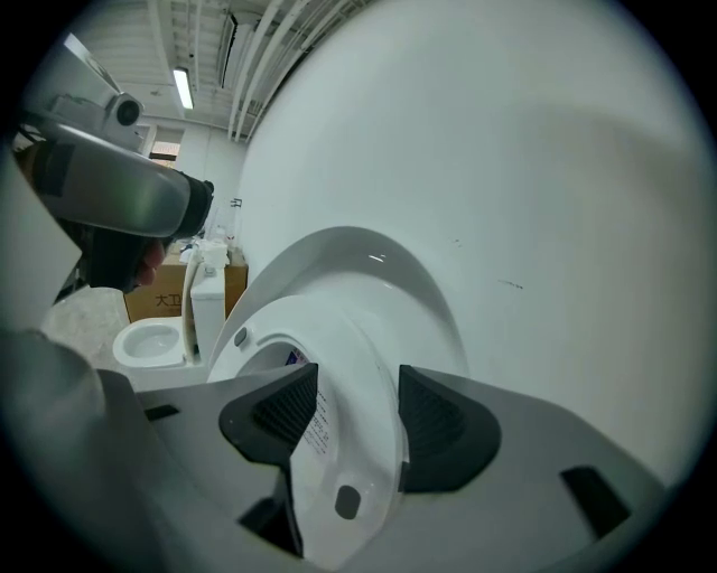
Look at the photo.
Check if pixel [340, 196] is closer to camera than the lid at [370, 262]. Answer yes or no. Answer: no
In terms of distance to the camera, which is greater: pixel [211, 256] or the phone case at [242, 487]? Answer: No phone case in view, so I can't say.
